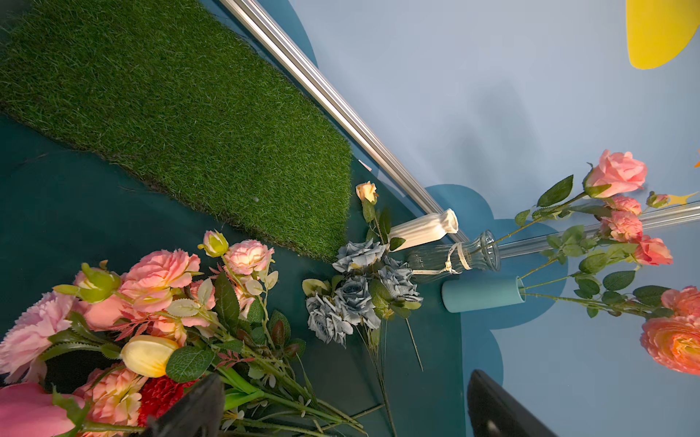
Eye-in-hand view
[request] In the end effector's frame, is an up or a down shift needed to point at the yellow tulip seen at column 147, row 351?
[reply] down
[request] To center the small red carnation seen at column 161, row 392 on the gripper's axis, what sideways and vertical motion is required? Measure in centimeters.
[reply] 17.8 cm to the left / 14.5 cm down
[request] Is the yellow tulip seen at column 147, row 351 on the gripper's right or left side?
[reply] left
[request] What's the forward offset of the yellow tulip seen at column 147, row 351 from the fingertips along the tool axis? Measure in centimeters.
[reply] roughly 9.2 cm
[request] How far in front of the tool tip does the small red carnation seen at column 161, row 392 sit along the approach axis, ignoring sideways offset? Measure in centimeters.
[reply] roughly 8.5 cm
